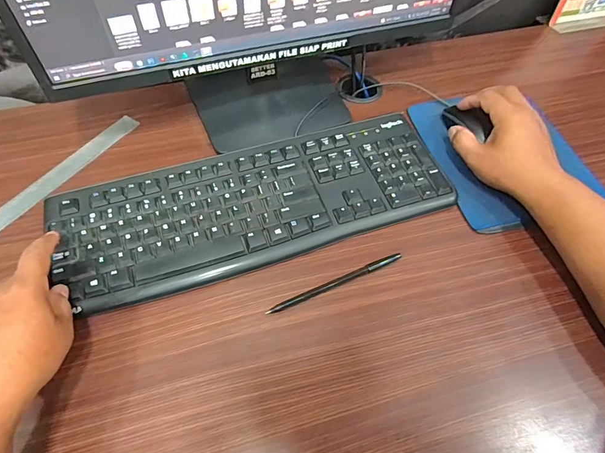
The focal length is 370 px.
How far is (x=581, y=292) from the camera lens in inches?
15.04

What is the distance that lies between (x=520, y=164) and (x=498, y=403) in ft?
0.800

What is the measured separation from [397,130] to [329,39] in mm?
138

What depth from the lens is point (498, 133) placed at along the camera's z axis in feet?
1.388

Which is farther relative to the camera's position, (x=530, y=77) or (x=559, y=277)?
(x=530, y=77)

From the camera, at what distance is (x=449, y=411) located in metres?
0.320

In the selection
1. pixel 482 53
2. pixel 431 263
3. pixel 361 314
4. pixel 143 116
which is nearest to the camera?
pixel 361 314

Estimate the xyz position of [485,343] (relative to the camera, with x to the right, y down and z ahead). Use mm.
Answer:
(171, 111, 355)

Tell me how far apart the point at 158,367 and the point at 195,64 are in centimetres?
32.8

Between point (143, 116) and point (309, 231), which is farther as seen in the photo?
point (143, 116)

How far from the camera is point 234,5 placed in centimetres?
39.7

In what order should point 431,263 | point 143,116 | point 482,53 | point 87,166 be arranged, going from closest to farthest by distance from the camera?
point 431,263
point 87,166
point 143,116
point 482,53

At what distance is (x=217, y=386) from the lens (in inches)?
12.50

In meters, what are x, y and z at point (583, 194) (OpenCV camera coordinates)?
(0.275, -0.030, 0.382)

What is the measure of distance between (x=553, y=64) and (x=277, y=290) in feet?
1.981

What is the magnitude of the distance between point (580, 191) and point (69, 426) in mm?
520

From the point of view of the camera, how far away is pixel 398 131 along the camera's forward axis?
47.6 centimetres

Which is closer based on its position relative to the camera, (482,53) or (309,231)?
(309,231)

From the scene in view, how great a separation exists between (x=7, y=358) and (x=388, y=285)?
32.0 centimetres

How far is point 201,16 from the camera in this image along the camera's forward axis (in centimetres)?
39.3

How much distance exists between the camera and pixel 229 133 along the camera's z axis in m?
0.487

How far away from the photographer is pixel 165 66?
1.376 feet

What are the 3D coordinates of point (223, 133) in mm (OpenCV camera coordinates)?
(-103, -120, 487)
